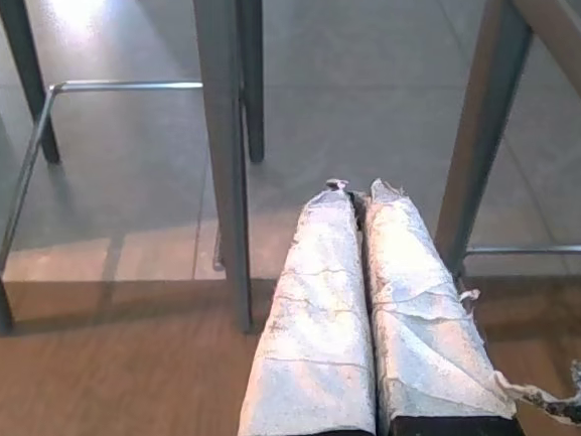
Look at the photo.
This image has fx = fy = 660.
**What distance separates the spot at pixel <395, 119> from the camera?
(a) 819 mm
(b) 1394 mm**
b

**How far is the spot at pixel <512, 148> to the spot at pixel <395, 119>?
(a) 162 mm
(b) 248 mm**
b

**Which of the two, the spot at pixel <524, 277> or the spot at pixel <512, 148>, is further from the camera?
(a) the spot at pixel <524, 277>
(b) the spot at pixel <512, 148>**
b

**between the spot at pixel <114, 308> and the spot at pixel <214, 58> which is further from camera
(a) the spot at pixel <214, 58>
(b) the spot at pixel <114, 308>**
b

**Estimate the camera's range to the spot at pixel <12, 102>.
(a) 219 mm
(b) 411 mm
(c) 1451 mm
(d) 772 mm**
c

**What depth would a depth sensor at the camera report for the spot at pixel <509, 304>?
(a) 998 mm
(b) 1620 mm**
a

